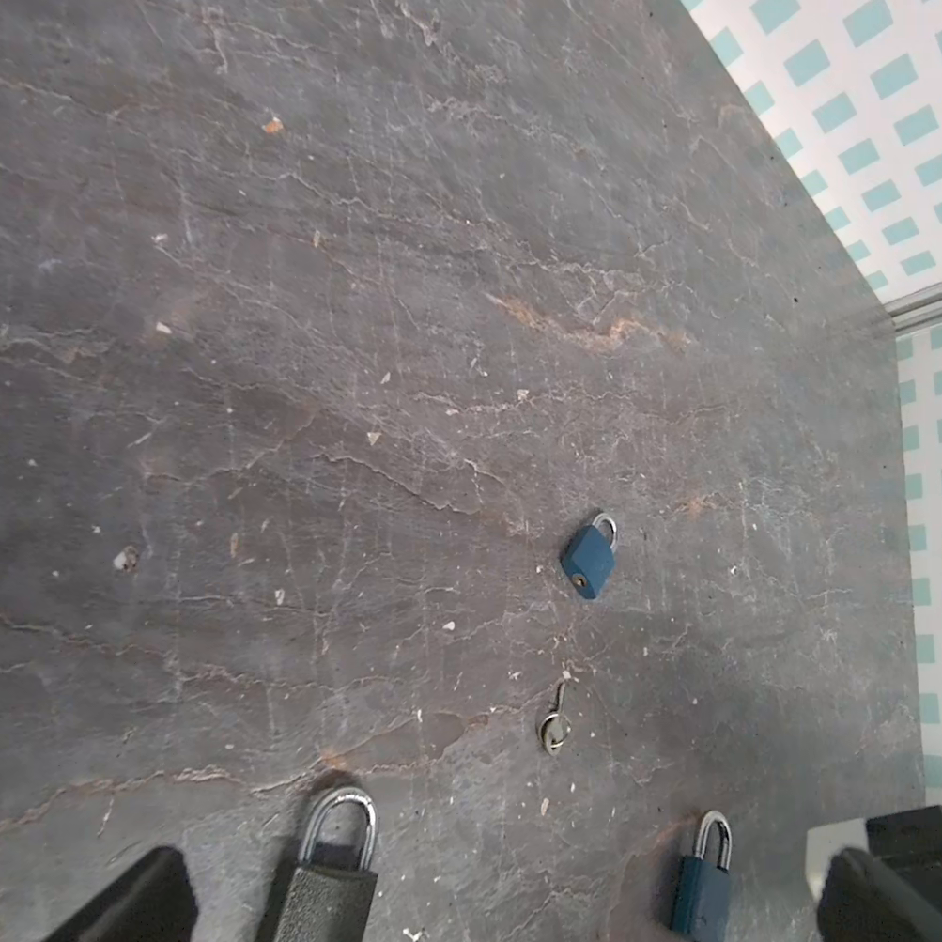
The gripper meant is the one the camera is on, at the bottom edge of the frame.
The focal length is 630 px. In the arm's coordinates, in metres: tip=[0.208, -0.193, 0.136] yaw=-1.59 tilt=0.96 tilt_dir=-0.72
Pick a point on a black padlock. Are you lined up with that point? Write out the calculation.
Black padlock: at (316, 905)
Where the gripper would land if lowered vertically: (200, 785)
Error right in the image ≈ 0.033 m
Error up in the image ≈ -0.034 m
Image right, in the arm's axes = (cos(yaw), sin(yaw)) = (cos(-1.59), sin(-1.59)) = (-0.019, -1.000)
Image up, in the arm's axes = (-sin(yaw), cos(yaw)) = (1.000, -0.019)
Move = error right · image right + error up · image up = 0.033 · (-0.019, -1.000) + (-0.034) · (1.000, -0.019) = (-0.035, -0.032) m
New position = tip + move = (0.208, -0.193) + (-0.035, -0.032) = (0.173, -0.225) m
Length of the move = √((-0.035)² + (-0.032)²) = 0.047 m
Lined up (within 0.02 m)? 0.047 ≥ 0.02, so no
